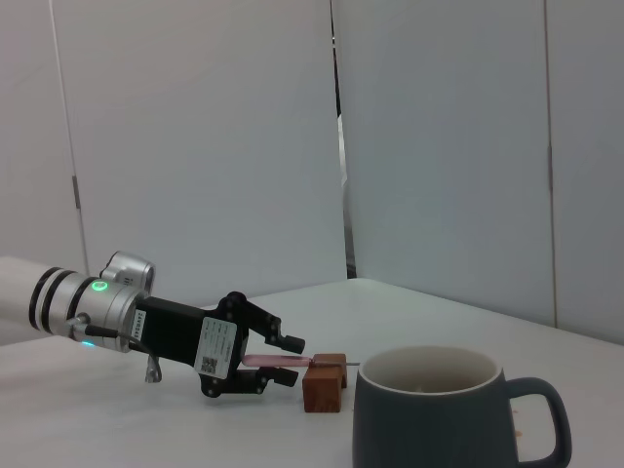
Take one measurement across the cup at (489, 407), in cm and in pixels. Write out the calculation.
True size ≈ 12.1 cm
Opposite edges: (355, 407), (564, 407)
Size in the image = 564 - 355 = 209 px
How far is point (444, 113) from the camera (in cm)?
80.1
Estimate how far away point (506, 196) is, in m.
0.727
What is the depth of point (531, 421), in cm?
46.0
